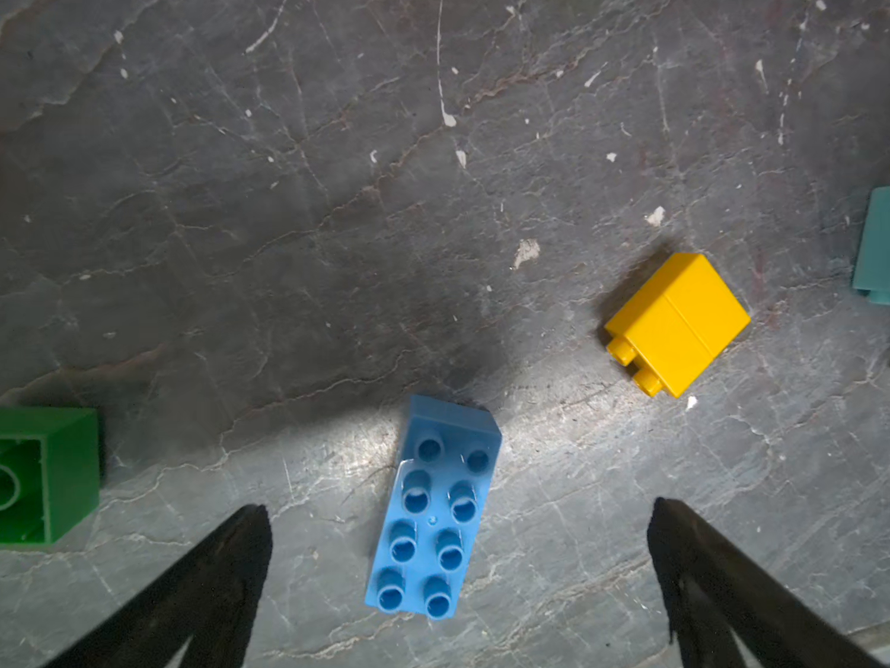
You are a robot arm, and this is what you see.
Suppose the camera faces due south. Is the light blue lego brick seen at (x=452, y=443) on the west or east side of the green brick seen at (x=9, y=463)?
Answer:
west
From the viewpoint of someone standing in front of the camera but facing toward the lens, on which side, right or left, does the green brick seen at (x=9, y=463) sit relative to the light blue lego brick seen at (x=452, y=443)?
Answer:
right
